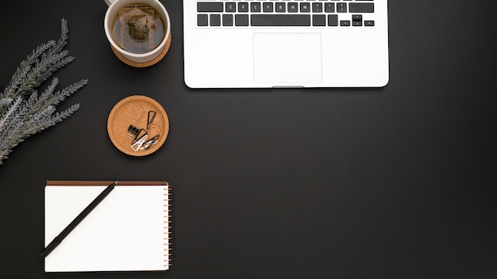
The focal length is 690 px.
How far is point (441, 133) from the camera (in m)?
1.131
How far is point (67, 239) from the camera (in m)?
1.076
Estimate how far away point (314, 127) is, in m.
1.118
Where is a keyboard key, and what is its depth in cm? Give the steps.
Location: (280, 20)
Opposite edges: (251, 20), (310, 20)
Apparent size = 310 - 251 = 59 px
Physical size ≈ 9.3 cm
Distance = focal length * physical size / apparent size = 690 * 9.3 / 59 = 108.8 cm
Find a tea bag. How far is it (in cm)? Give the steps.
Location: (137, 28)
Opposite edges: (136, 5), (139, 51)
Apparent size = sqrt((139 - 136)^2 + (51 - 5)^2) = 46 px
Physical size ≈ 7.1 cm
Distance = focal length * physical size / apparent size = 690 * 7.1 / 46 = 106.5 cm
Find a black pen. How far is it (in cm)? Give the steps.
Location: (77, 220)
Opposite edges: (41, 256), (117, 181)
Apparent size = sqrt((117 - 41)^2 + (256 - 181)^2) = 107 px
Physical size ≈ 16.4 cm
Distance = focal length * physical size / apparent size = 690 * 16.4 / 107 = 105.8 cm
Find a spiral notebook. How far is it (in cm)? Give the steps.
Location: (109, 227)
Opposite edges: (46, 225), (170, 228)
Apparent size = sqrt((170 - 46)^2 + (228 - 225)^2) = 124 px
Physical size ≈ 19.4 cm
Distance = focal length * physical size / apparent size = 690 * 19.4 / 124 = 108.0 cm
